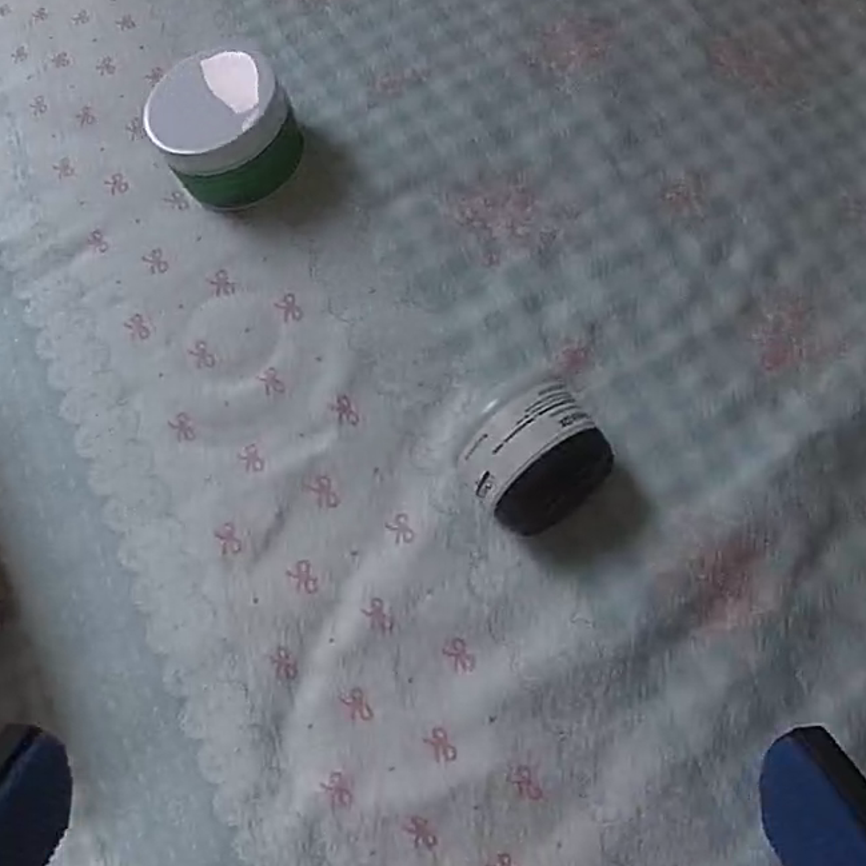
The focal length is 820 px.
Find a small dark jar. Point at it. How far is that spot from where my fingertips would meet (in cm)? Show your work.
Where the fingertips would meet: pixel (417, 732), depth ≈ 12.9 cm
Small dark jar: pixel (543, 453), depth ≈ 30.1 cm
Forward = object depth - fingertip depth = 30.1 - 12.9 = 17.2 cm
Right of the fingertips ≈ 4.8 cm
Down from the fingertips ≈ -5.6 cm
Straight-line distance = sqrt(forward^2 + right^2 + down^2) = sqrt(17.2^2 + 4.8^2 + (-5.6)^2) = 18.7 cm
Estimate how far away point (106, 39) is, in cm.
42.7
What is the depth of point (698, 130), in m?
0.363
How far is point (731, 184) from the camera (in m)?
0.356
